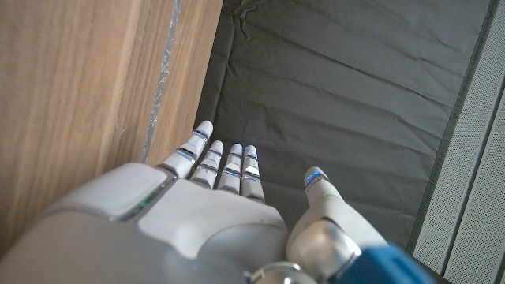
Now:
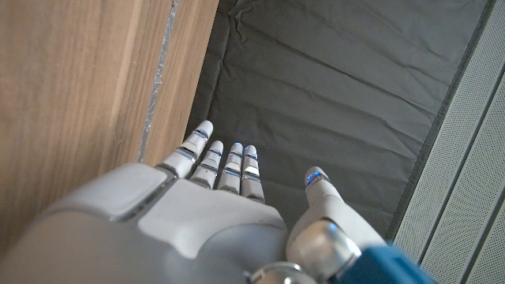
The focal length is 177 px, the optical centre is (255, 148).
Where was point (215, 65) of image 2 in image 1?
[221, 66]
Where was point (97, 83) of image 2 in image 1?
[96, 48]
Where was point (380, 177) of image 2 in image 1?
[399, 176]
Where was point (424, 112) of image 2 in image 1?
[440, 105]
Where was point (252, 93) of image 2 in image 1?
[260, 92]
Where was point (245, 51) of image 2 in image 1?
[250, 50]
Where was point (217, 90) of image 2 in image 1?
[223, 91]
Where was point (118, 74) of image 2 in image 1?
[121, 46]
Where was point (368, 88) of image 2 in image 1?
[379, 83]
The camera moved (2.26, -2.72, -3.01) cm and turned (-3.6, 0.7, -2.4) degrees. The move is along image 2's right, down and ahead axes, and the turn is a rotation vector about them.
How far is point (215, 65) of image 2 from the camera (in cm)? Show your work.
In image 1: (221, 66)
Lens distortion: small, but non-square pixels can throw off triangulation
Estimated depth ≈ 50.4 cm
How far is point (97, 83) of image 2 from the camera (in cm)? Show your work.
In image 1: (96, 48)
Lens distortion: small, but non-square pixels can throw off triangulation
Estimated depth ≈ 15.1 cm
